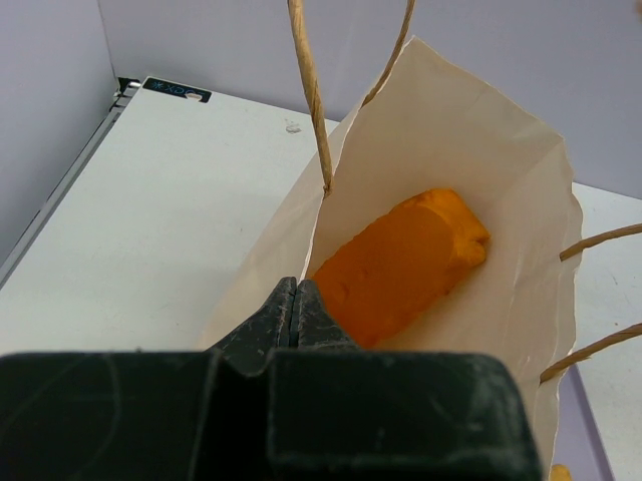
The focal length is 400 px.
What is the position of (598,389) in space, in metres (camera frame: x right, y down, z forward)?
(0.366, 0.186, 0.500)

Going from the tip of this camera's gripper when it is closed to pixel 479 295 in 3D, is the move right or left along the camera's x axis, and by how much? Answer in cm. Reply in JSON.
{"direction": "right", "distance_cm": 11.6}

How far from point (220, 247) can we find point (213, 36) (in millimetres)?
353

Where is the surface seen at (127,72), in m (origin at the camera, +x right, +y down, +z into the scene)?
(-0.320, -0.296, 0.672)

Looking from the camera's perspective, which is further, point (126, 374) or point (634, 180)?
point (634, 180)

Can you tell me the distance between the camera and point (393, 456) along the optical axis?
30 millimetres

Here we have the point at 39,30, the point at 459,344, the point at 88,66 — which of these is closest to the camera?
the point at 459,344

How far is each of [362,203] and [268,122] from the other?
1.334ft

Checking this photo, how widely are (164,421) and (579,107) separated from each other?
2.640 feet

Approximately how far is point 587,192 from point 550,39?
0.324m

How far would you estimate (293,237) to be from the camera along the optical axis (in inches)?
6.76

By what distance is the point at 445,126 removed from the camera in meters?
0.274

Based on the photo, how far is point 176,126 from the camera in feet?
2.025

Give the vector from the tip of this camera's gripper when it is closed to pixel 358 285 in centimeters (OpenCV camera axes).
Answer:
(4.3, 1.7, 18.1)

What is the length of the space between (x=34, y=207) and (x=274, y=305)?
0.541m

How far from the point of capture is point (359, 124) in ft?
0.896

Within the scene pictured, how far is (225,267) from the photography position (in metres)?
0.487

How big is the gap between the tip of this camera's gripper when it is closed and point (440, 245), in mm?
167

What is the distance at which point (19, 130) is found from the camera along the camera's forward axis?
0.462 metres

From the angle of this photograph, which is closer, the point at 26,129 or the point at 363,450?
the point at 363,450

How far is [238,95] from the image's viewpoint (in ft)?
2.287

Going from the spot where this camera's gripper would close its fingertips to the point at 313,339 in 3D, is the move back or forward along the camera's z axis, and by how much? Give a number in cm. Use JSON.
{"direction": "back", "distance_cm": 6.2}

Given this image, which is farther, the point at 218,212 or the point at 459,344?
the point at 218,212

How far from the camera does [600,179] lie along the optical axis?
2.486ft

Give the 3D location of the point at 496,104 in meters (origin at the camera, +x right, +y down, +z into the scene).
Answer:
(0.118, -0.090, 0.253)

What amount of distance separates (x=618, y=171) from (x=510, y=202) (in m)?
0.656

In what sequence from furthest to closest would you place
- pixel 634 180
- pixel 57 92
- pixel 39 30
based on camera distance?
pixel 634 180 > pixel 57 92 > pixel 39 30
